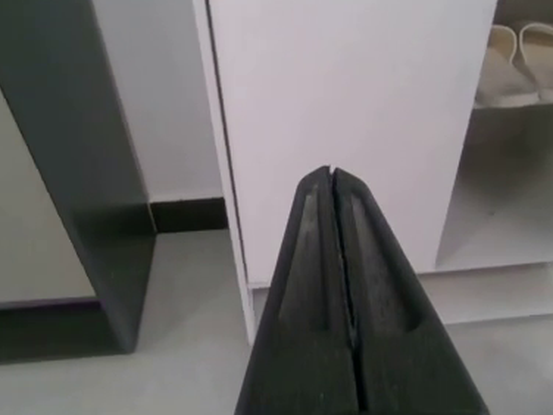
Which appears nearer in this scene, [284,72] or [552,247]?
[284,72]

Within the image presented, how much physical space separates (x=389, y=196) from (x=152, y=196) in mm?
462

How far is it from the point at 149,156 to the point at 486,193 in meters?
0.529

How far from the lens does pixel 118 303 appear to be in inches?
25.47

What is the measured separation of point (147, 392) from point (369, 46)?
20.50 inches

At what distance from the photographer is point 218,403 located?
0.628 m

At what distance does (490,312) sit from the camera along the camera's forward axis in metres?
0.679

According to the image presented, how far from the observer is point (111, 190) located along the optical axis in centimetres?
66.1

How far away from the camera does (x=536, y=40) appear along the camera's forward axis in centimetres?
56.9

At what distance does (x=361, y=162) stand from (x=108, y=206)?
35.1 centimetres

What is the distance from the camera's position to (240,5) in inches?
15.15

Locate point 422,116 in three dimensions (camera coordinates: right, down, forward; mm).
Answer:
(142, -87, 455)

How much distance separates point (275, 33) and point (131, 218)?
43.6 centimetres

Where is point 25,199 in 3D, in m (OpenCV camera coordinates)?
(-0.259, -0.008, 0.502)

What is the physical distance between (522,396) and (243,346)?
1.262ft

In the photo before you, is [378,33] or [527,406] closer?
[378,33]

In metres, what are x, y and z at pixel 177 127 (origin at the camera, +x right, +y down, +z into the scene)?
(-0.154, -0.125, 0.752)

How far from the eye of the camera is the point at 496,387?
63.0cm

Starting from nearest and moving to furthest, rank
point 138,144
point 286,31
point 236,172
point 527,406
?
point 286,31
point 236,172
point 527,406
point 138,144

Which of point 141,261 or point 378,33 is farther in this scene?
point 141,261

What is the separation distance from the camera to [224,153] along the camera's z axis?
47.6 cm

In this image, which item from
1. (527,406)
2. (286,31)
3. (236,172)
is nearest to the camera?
(286,31)

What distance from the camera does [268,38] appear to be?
40.3 centimetres
